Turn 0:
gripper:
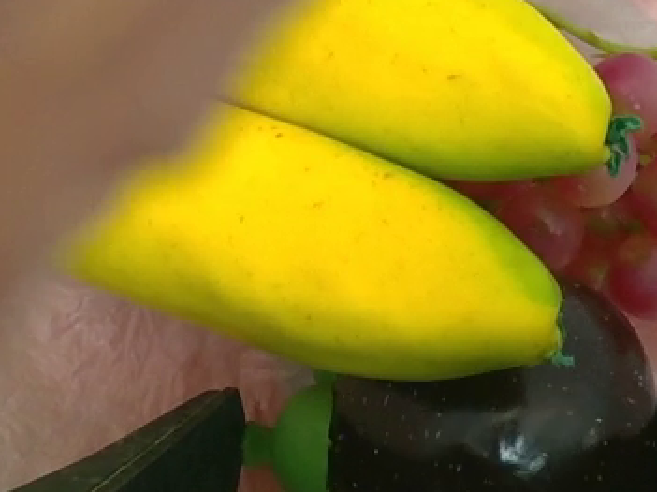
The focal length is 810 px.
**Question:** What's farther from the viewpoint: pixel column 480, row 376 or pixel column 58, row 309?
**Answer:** pixel column 58, row 309

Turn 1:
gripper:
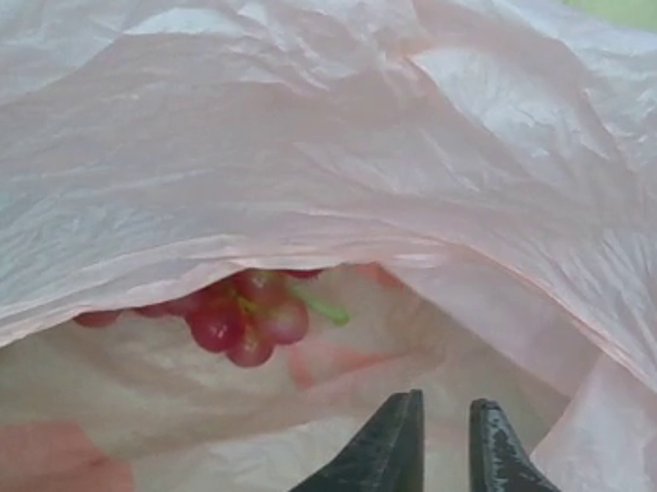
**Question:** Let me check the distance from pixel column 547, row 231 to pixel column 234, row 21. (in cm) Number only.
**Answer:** 7.5

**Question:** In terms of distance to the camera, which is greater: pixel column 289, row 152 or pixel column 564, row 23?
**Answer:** pixel column 289, row 152

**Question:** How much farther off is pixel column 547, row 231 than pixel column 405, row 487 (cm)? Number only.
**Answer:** 5.7

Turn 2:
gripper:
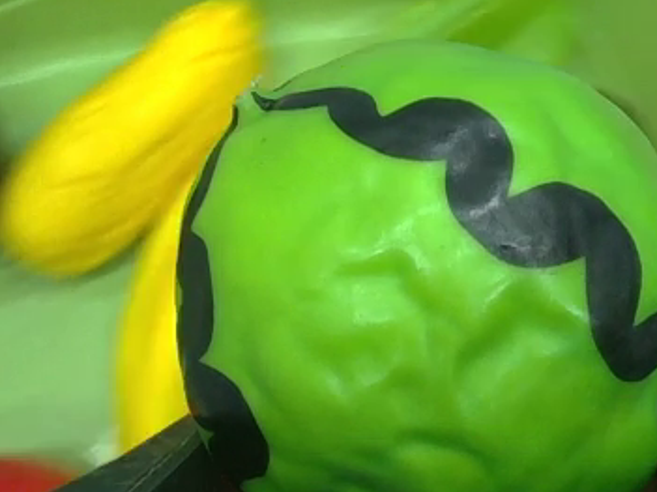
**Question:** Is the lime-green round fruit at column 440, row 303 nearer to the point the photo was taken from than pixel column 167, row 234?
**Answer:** yes

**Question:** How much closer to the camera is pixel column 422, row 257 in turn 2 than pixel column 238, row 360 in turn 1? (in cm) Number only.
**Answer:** 21.3

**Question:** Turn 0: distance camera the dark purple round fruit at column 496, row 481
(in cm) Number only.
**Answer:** 11.1

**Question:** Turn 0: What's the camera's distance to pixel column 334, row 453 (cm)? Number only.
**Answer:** 13.2

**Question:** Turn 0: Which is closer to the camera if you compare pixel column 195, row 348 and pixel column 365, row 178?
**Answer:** pixel column 365, row 178

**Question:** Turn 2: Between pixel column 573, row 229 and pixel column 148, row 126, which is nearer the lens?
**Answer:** pixel column 573, row 229

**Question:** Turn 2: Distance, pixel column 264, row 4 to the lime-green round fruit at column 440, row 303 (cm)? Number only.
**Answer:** 26.6

